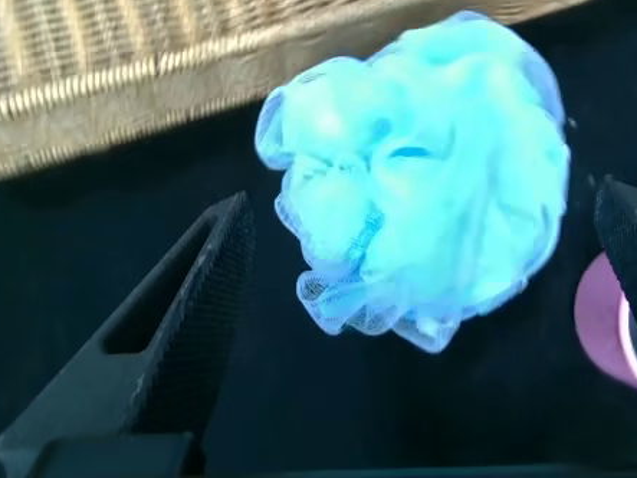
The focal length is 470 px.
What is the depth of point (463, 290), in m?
0.186
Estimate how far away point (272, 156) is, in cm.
19.6
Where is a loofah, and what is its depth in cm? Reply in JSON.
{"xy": [424, 176], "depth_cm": 17.0}
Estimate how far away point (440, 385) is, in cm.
26.1
